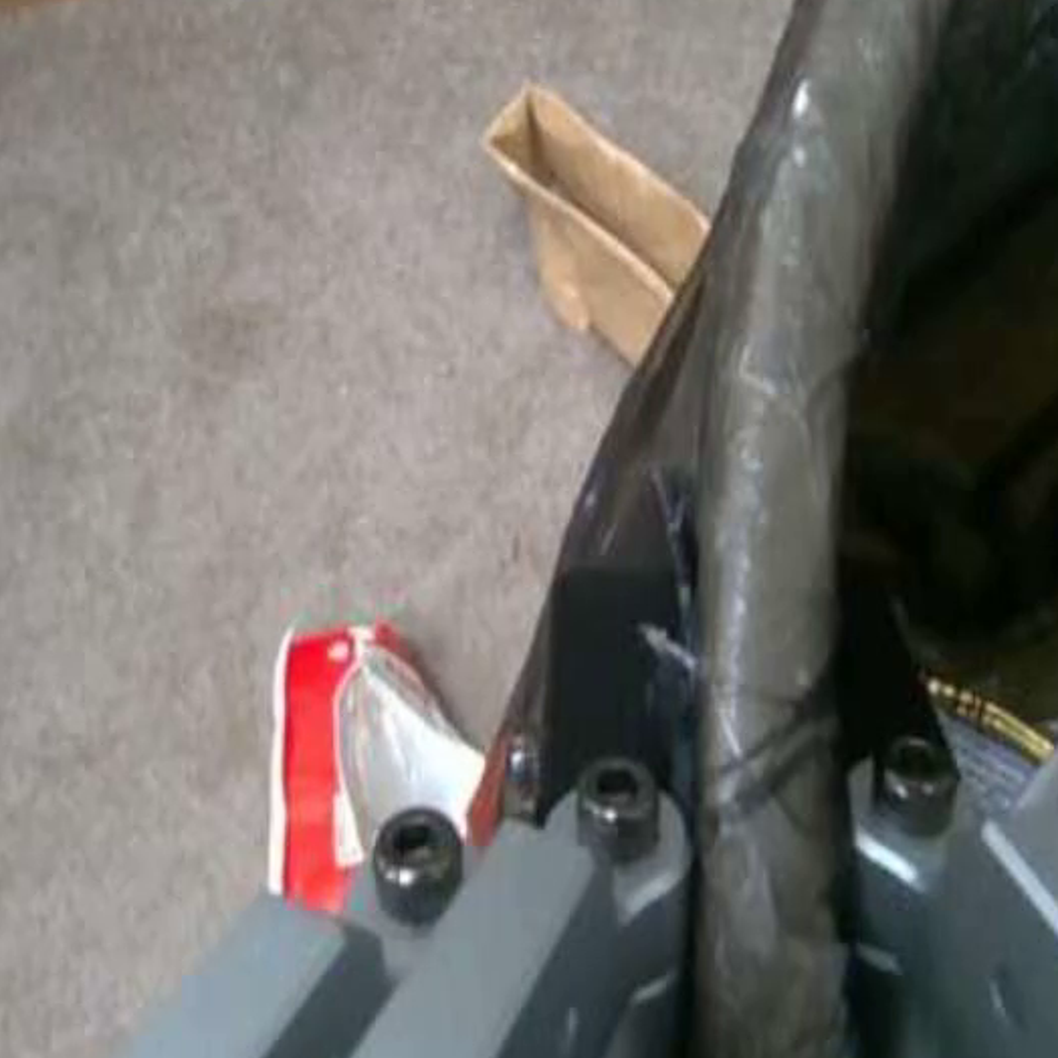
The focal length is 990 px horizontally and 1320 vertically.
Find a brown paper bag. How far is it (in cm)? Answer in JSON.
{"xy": [600, 225], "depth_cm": 55.1}
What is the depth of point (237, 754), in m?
0.51
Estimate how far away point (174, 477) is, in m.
0.58
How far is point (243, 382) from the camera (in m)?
0.60
